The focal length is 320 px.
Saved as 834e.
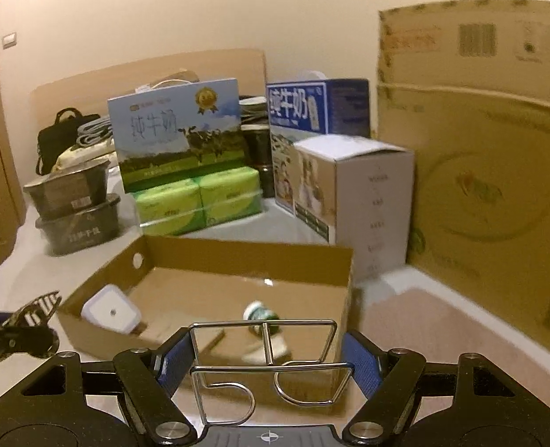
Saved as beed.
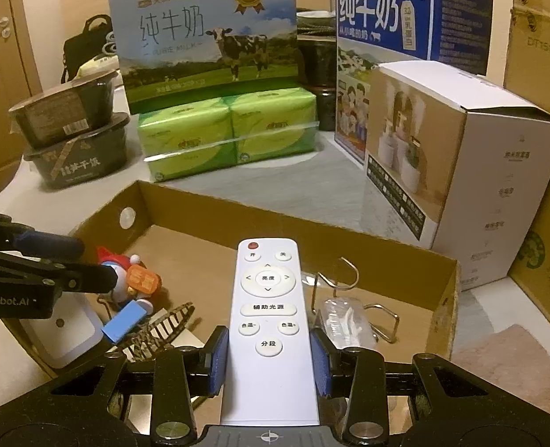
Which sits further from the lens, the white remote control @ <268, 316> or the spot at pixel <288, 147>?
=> the spot at pixel <288, 147>
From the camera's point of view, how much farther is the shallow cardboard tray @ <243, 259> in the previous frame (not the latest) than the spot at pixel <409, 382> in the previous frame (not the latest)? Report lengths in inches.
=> 15.9 inches
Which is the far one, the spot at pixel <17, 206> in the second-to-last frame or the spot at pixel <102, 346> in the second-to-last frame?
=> the spot at pixel <17, 206> in the second-to-last frame
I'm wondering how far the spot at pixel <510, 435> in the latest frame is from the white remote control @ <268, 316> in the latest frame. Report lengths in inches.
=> 4.4 inches
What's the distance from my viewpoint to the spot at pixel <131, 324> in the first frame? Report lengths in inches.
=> 14.6 inches
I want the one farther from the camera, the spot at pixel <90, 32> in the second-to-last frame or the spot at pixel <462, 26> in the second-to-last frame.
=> the spot at pixel <90, 32> in the second-to-last frame
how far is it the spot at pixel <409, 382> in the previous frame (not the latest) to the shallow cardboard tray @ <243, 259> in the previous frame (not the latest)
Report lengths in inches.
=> 16.3 inches
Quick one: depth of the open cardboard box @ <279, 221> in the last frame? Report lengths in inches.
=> 11.4 inches
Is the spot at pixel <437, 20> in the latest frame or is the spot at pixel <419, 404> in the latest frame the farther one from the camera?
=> the spot at pixel <437, 20> in the latest frame
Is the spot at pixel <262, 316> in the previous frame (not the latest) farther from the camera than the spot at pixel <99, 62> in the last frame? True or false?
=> false
